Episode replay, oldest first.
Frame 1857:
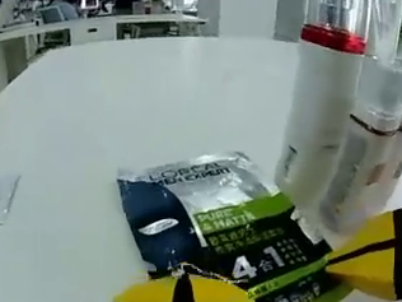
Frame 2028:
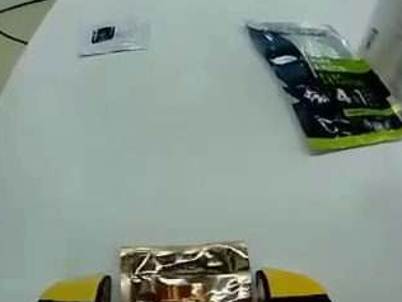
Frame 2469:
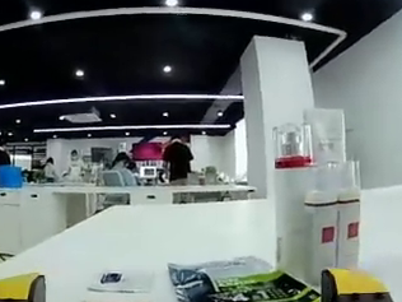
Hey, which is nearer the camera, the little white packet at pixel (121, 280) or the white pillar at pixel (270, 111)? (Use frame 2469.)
The little white packet

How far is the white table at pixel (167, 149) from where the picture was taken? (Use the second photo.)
~6.3 in

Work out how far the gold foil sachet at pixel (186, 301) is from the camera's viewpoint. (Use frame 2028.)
~4.4 in

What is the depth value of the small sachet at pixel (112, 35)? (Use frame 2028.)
~9.0 in

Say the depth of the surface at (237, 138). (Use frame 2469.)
~185.7 in

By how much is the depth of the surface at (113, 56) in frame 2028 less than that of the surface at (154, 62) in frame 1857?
13.5 in

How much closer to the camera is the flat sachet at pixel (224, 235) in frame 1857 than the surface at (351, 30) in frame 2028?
4.3 in

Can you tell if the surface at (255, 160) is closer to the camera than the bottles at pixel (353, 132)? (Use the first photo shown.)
Nope

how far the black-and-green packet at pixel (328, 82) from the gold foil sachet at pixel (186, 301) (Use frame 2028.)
~7.6 in

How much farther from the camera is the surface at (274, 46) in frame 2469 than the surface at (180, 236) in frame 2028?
112.4 in

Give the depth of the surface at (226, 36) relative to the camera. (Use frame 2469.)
~124.4 in

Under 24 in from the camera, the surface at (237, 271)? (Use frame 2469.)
Yep

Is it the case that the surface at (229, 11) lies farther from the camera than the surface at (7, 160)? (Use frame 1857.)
Yep

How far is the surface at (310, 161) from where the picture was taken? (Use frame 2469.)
~10.9 in

